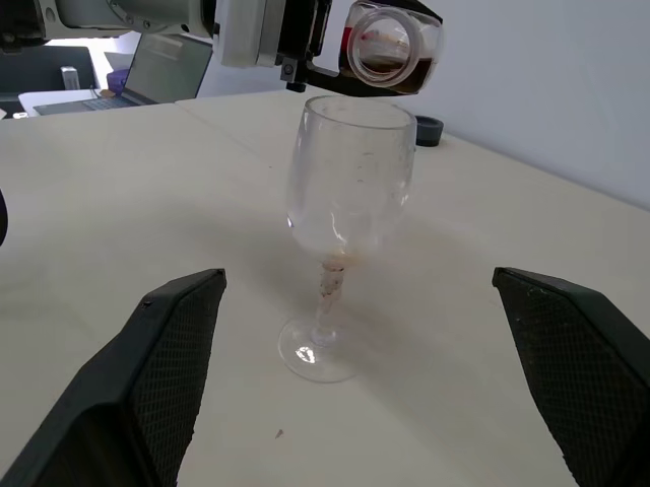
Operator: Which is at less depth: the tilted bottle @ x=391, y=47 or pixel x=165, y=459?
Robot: pixel x=165, y=459
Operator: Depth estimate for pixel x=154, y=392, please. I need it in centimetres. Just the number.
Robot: 6
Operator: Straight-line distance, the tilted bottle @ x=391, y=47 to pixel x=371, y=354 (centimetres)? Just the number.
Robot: 21
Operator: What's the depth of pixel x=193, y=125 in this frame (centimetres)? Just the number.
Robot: 66
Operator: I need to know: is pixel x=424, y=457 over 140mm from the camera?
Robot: Yes
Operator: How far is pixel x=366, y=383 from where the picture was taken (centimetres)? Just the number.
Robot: 27
